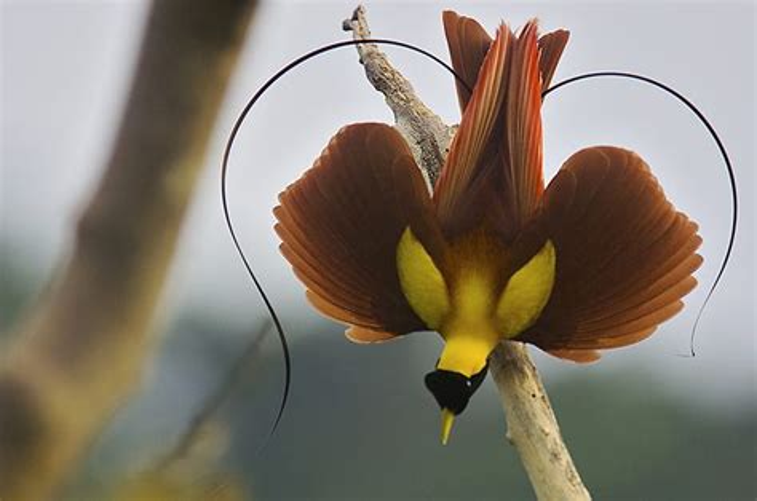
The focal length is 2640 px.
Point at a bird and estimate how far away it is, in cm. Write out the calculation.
Position in the image: (487, 228)
Opposite edges: (273, 209), (698, 244)
Size in the image = sqrt((698 - 273)^2 + (244 - 209)^2) = 426 px
Physical size ≈ 28.0 cm
Depth = focal length * physical size / size in the image = 2640 * 28.0 / 426 = 173.5 cm
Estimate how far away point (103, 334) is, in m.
0.993
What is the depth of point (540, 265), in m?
1.718
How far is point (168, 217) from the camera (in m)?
0.993
